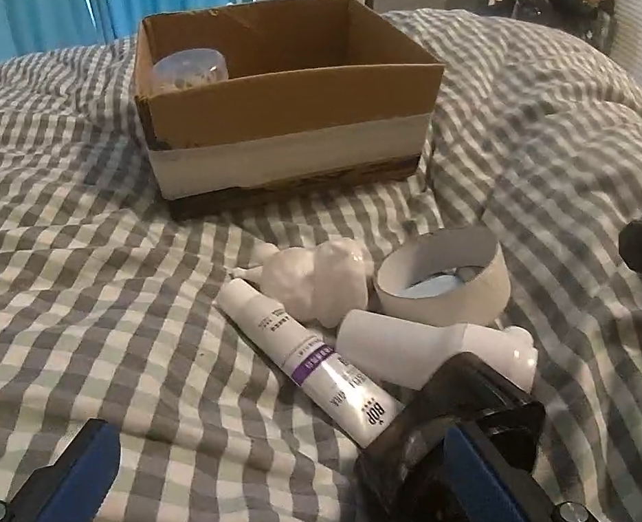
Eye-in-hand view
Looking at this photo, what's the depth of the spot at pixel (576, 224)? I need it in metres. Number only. 0.231
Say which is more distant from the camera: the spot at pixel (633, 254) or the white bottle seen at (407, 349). white bottle seen at (407, 349)
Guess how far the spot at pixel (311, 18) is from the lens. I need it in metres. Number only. 0.400
